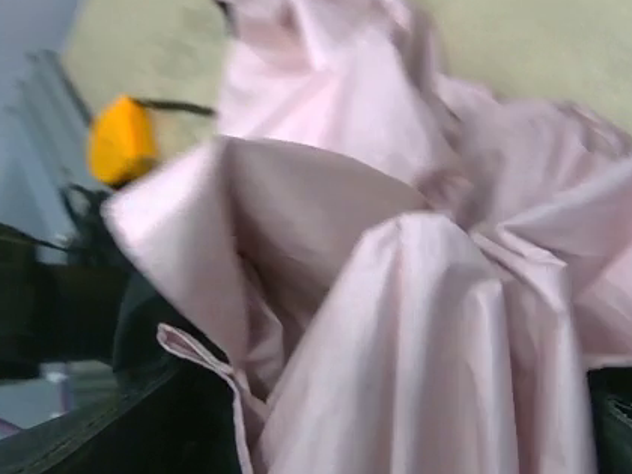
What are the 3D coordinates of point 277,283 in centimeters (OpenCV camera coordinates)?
(-0.7, 0.9, 12.8)

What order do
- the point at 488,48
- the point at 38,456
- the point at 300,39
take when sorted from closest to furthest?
1. the point at 38,456
2. the point at 488,48
3. the point at 300,39

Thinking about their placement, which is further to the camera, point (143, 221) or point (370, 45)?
point (370, 45)

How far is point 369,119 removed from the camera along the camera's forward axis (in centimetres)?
18.7

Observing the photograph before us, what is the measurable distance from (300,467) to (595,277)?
69 millimetres

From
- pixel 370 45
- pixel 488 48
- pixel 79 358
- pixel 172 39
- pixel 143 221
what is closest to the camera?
pixel 143 221

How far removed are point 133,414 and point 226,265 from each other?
0.095 feet

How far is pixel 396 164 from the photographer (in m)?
0.178

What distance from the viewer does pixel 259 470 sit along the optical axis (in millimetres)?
105

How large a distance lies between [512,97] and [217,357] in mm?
206

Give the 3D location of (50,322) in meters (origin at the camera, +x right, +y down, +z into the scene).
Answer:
(-0.151, 0.049, 0.387)

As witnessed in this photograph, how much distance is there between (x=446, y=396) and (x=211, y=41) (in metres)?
0.378

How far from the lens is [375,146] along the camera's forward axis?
183mm

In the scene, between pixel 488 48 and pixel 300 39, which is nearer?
pixel 488 48

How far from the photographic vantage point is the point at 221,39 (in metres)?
0.427

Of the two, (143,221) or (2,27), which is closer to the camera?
(143,221)

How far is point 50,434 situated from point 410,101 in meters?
0.127

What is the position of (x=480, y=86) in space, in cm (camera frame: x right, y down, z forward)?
(7.3, -6.6, 28.1)

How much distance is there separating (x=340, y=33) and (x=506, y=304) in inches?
8.20

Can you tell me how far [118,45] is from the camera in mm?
522

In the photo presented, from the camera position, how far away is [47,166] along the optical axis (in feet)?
1.890

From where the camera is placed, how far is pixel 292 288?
0.128 metres

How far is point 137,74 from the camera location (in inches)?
19.62
